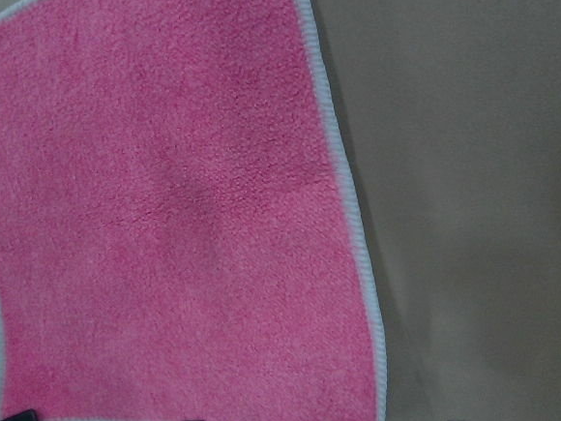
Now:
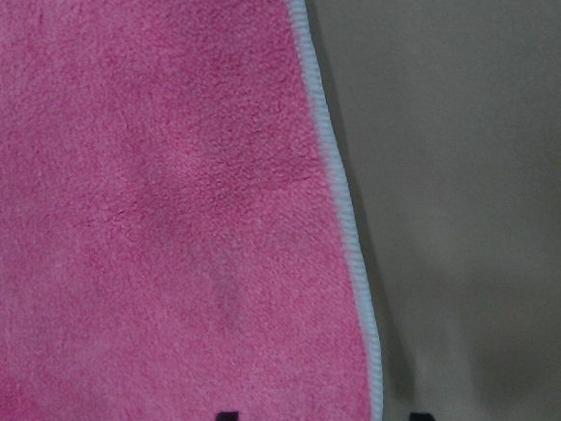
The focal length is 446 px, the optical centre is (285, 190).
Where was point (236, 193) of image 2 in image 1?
[254, 195]
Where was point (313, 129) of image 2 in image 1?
[324, 137]
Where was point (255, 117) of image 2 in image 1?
[271, 127]
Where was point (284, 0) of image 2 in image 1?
[298, 22]
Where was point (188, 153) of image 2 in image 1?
[210, 159]
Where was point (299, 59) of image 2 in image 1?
[311, 75]
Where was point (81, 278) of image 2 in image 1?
[111, 273]
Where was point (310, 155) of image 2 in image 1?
[320, 161]
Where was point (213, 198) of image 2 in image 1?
[233, 200]
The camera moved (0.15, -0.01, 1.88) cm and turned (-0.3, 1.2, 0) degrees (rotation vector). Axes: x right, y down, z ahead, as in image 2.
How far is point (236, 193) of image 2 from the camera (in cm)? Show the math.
Same point in image 1: (254, 195)
Lens distortion: small
Corrected for the turn = (254, 195) rotated by (0.3, -1.2, 0) degrees = (245, 193)
Disparity in x = 245 - 236 = 9 px, too small to triangulate
Depth ≈ 17.8 cm
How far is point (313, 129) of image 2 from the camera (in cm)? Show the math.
Same point in image 1: (324, 137)
Lens distortion: small
Corrected for the turn = (324, 137) rotated by (0.3, -1.2, 0) degrees = (315, 135)
Disparity in y = 135 - 129 = 6 px, too small to triangulate
Depth ≈ 16.3 cm
